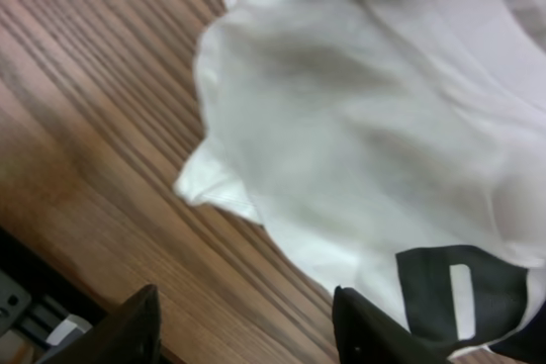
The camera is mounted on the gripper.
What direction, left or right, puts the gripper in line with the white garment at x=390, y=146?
right
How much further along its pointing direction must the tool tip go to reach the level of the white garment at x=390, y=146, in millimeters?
92
